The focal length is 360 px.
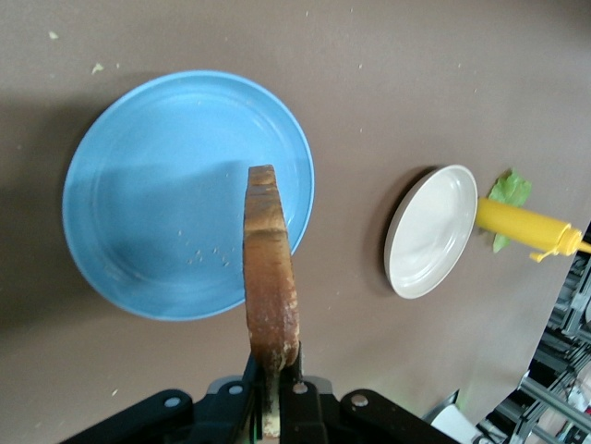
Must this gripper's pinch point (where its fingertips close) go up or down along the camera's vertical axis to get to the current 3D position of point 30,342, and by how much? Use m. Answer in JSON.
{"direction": "down", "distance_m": 0.024}

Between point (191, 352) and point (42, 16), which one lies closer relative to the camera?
point (42, 16)

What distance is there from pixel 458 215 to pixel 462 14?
10.86 inches

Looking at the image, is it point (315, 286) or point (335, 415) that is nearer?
point (335, 415)

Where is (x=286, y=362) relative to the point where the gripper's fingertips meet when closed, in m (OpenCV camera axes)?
(0.006, -0.015, -0.039)

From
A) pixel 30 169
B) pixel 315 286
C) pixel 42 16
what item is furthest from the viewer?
pixel 315 286

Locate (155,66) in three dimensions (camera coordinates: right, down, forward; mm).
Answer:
(-101, -113, 251)

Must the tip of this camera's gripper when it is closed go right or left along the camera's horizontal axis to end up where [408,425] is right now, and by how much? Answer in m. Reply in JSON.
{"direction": "right", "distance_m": 0.040}

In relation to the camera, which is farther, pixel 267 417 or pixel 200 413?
pixel 267 417

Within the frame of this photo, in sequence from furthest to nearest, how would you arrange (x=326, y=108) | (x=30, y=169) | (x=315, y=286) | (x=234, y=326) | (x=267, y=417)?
(x=315, y=286) > (x=234, y=326) > (x=326, y=108) > (x=30, y=169) > (x=267, y=417)

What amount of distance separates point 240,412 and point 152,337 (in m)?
0.251

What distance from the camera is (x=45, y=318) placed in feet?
0.866

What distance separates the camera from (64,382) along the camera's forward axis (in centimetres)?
28.8

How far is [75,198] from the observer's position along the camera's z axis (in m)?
0.231

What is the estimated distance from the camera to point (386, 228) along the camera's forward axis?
0.478 meters

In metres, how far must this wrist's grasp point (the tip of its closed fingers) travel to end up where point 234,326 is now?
0.225

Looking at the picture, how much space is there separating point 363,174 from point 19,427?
0.390 meters

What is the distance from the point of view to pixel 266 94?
0.284m

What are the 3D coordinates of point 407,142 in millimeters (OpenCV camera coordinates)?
(135, -103, 442)

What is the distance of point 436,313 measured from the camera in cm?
66.6

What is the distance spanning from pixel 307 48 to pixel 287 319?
0.276m

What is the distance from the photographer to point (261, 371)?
5.24 inches

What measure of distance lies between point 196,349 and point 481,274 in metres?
0.610

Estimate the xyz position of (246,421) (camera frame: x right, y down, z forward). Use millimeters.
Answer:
(-15, 58, 105)

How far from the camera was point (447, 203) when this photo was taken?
0.533m

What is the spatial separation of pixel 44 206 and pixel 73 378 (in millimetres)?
148

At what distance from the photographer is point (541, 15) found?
525 mm
